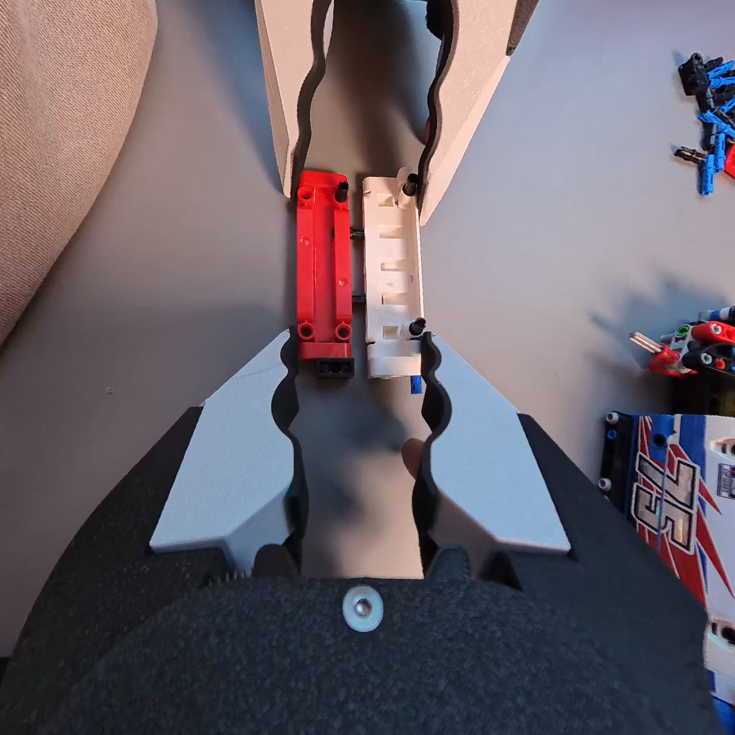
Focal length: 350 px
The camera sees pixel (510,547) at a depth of 6.2 cm.
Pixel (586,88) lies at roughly 20.2 cm from the camera.
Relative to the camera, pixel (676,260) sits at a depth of 19.5 cm.
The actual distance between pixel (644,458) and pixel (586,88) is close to 20.9 cm.
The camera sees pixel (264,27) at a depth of 12.0 cm.
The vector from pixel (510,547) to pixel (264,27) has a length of 17.4 cm.
